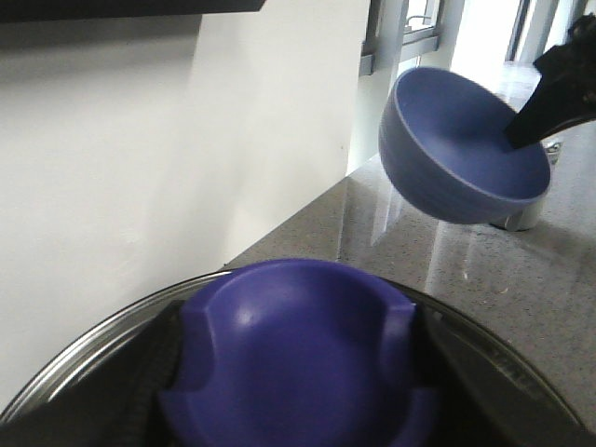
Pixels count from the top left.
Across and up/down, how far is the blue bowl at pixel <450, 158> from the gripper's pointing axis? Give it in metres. Right by 0.143 metres, down by 0.036 metres
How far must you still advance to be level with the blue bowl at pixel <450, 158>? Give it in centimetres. 31.0 centimetres
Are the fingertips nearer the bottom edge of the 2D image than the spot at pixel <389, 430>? No
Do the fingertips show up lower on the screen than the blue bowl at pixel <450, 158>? Yes
